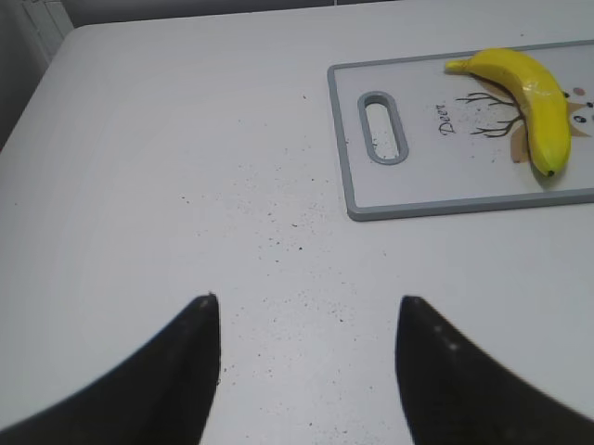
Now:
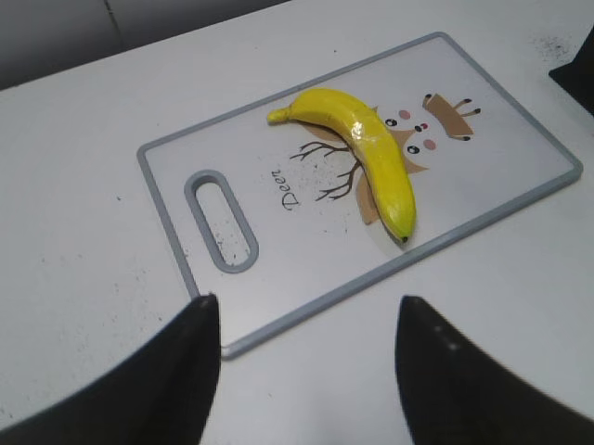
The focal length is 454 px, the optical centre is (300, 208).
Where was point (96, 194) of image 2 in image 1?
[289, 88]
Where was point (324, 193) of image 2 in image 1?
[480, 130]
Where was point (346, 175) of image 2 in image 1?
[506, 123]
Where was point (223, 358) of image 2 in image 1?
[353, 216]
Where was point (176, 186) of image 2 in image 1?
[353, 97]
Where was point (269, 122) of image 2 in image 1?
[445, 70]
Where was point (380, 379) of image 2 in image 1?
[489, 277]
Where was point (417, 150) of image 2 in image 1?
[583, 120]
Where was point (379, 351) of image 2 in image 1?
[495, 257]
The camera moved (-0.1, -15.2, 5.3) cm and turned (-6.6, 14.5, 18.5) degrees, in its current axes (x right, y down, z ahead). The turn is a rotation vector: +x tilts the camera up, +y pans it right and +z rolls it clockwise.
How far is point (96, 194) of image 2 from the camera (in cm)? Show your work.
Match in image 1: (289, 88)
Lens distortion: small
Corrected for the turn = (289, 88) rotated by (6.6, -14.5, -18.5) degrees = (119, 53)
Shift in y = 53 - 194 = -141 px
Pixels from centre = 53 - 208 = -155 px
Depth = (focal length * move down - pixels from centre * move ahead) / shift = (454 * (-15.2) - (-155) * 5.3) / (-141) = (-6900.8 - (-821.5)) / (-141) = -6079.3 / (-141) = 43.1 cm
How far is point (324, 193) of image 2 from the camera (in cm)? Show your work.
Match in image 1: (480, 130)
Lens distortion: small
Corrected for the turn = (480, 130) rotated by (6.6, -14.5, -18.5) degrees = (321, 47)
Shift in y = 47 - 193 = -146 px
Pixels from centre = 47 - 208 = -161 px
Depth = (focal length * move down - pixels from centre * move ahead) / shift = (454 * (-15.2) - (-161) * 5.3) / (-146) = (-6900.8 - (-853.3)) / (-146) = -6047.5 / (-146) = 41.4 cm
